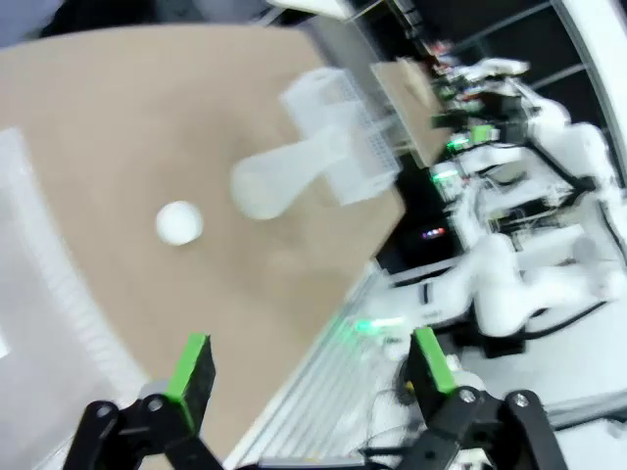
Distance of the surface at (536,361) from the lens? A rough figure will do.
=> 260cm
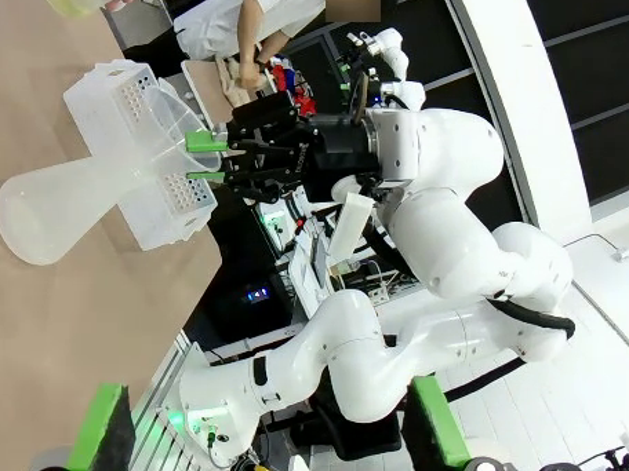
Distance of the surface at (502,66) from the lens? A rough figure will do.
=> 444cm
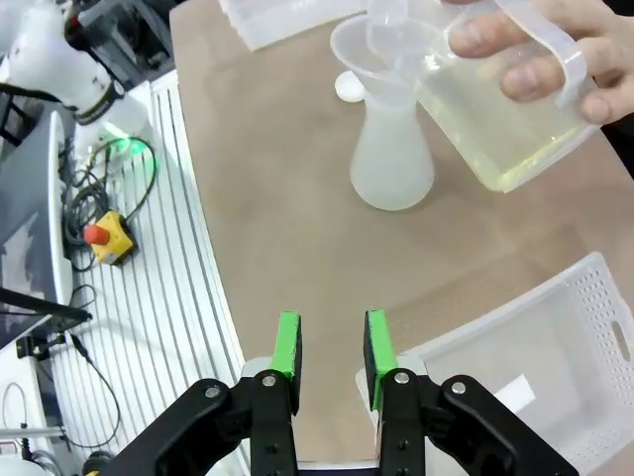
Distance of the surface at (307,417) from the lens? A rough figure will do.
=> 38cm
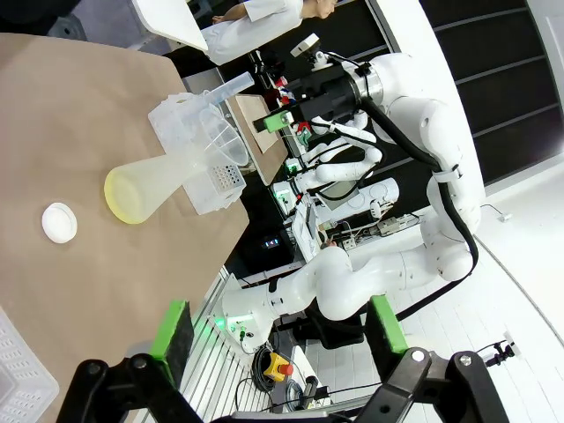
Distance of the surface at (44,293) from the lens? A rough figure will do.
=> 30cm
